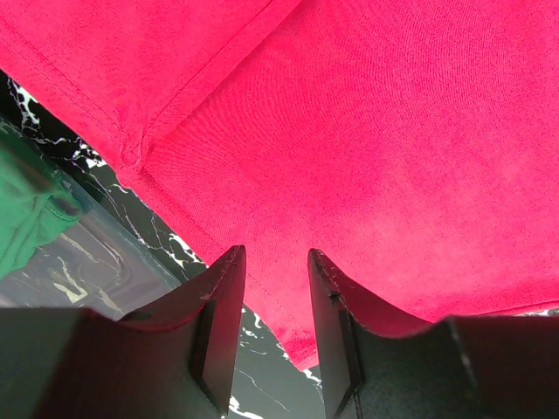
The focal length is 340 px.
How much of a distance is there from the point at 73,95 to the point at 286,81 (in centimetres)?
10.7

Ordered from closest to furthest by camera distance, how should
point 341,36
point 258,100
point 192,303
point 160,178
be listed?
point 192,303
point 341,36
point 258,100
point 160,178

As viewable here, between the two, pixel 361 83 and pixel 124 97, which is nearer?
pixel 361 83

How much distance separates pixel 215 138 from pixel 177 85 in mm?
30

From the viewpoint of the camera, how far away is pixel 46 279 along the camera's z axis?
29.0 centimetres

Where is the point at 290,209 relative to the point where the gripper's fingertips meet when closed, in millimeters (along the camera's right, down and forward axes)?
(7, -21, 29)

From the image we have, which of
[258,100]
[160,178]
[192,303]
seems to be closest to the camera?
[192,303]

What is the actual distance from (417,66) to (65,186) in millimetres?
190

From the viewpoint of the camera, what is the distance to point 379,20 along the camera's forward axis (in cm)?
12.0

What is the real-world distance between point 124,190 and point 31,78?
0.234ft

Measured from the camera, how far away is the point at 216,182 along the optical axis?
18.0 cm

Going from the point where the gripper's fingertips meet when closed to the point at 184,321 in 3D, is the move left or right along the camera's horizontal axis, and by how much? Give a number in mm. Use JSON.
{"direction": "left", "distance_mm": 17}

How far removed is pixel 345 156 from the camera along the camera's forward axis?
0.153 m

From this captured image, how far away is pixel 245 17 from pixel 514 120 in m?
0.108

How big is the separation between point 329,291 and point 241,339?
0.626 ft

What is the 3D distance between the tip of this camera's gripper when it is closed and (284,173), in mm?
43

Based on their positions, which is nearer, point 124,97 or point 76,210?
point 124,97

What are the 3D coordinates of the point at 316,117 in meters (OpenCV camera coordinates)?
(0.015, -0.041, 0.146)

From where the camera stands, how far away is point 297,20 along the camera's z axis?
127 mm

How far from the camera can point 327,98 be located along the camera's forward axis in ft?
0.461

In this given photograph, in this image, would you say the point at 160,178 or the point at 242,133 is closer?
the point at 242,133

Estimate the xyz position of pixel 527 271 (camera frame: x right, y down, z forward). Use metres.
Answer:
(0.118, 0.028, 0.162)

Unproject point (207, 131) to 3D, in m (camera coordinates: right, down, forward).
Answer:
(-0.035, -0.039, 0.164)

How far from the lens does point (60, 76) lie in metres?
0.162

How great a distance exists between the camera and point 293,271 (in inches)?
8.01

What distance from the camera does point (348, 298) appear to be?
0.089 meters

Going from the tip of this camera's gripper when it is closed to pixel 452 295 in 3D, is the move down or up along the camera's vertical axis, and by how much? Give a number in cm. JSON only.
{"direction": "down", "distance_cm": 2.5}
